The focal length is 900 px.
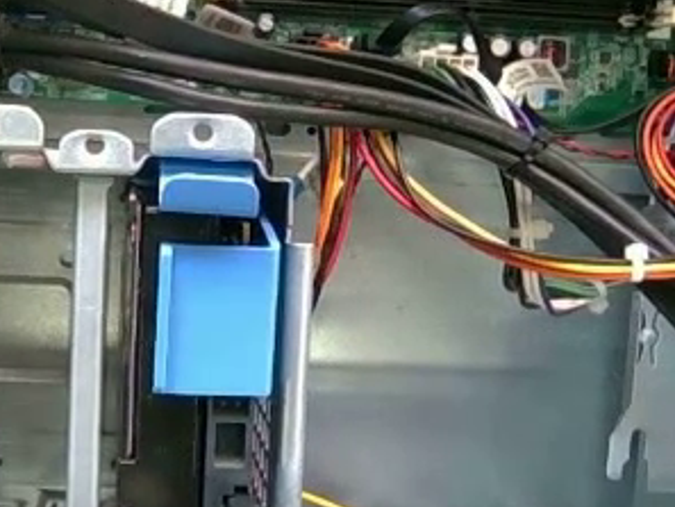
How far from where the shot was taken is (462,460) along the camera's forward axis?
0.340 meters

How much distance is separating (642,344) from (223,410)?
6.47 inches

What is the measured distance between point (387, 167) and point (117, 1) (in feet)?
0.270

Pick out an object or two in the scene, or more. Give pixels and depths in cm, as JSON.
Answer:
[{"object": "drive cage", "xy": [12, 358], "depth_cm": 29.5}, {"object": "blue bracket", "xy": [219, 312], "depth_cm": 15.4}]

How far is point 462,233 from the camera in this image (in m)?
0.237

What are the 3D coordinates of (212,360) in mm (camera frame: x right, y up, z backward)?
(-22, -19, -155)

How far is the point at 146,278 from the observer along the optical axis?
0.503ft

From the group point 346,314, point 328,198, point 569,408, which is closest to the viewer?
point 328,198

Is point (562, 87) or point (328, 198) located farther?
point (562, 87)

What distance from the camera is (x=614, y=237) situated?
242 millimetres

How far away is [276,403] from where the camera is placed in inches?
6.67

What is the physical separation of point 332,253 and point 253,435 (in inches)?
3.59

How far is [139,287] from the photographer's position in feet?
0.503

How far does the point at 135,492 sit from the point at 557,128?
20.6 cm

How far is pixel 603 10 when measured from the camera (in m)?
0.309

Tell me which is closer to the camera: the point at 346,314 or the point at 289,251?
the point at 289,251

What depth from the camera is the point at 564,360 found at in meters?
0.344

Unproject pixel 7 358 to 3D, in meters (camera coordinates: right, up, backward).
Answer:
(-0.112, -0.036, -0.295)
